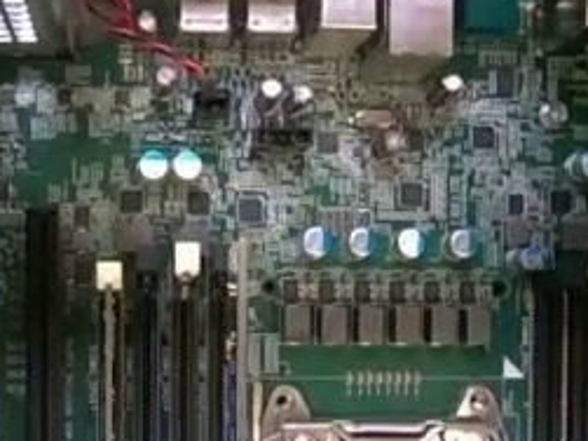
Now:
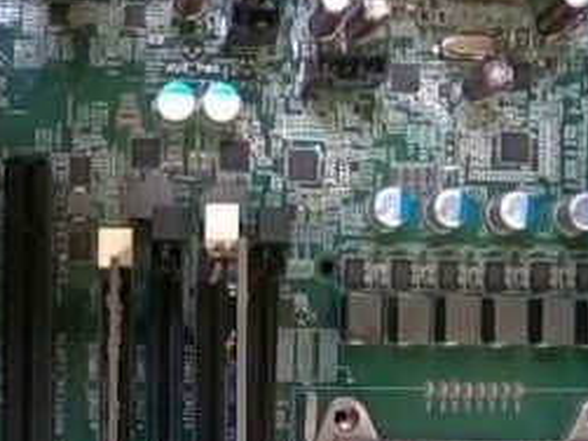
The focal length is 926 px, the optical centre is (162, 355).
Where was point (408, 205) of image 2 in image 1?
[330, 239]
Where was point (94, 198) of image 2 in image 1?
[93, 236]
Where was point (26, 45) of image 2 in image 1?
[40, 122]
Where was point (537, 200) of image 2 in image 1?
[428, 234]
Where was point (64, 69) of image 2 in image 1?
[69, 139]
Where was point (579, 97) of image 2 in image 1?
[461, 155]
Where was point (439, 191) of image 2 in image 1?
[353, 228]
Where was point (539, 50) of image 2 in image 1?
[430, 120]
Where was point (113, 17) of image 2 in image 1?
[106, 99]
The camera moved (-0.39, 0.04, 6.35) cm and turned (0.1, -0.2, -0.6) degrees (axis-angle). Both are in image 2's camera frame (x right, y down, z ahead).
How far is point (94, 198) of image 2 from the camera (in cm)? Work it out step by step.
Same point in image 1: (93, 236)
Lens distortion: small
Corrected for the turn = (93, 236) rotated by (-0.1, 0.2, 0.6) degrees = (98, 237)
Parallax in y = 237 − 198 = 39 px
Pixels from centre = 237 − 355 = -118 px
Depth = (focal length × move down − pixels from centre × move ahead) / parallax = (926 × 0.04 − (-118) × 6.35) / 39 = (37.04 − (-749.3)) / 39 = 786.34 / 39 = 20.2 cm
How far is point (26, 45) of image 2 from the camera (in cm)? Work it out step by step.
Same point in image 1: (40, 122)
Lens distortion: small
Corrected for the turn = (40, 122) rotated by (-0.1, 0.2, 0.6) degrees = (46, 123)
Parallax in y = 123 − 45 = 78 px
Pixels from centre = 123 − 355 = -232 px
Depth = (focal length × move down − pixels from centre × move ahead) / parallax = (926 × 0.04 − (-232) × 6.35) / 78 = (37.04 − (-1473.2)) / 78 = 1510.24 / 78 = 19.4 cm
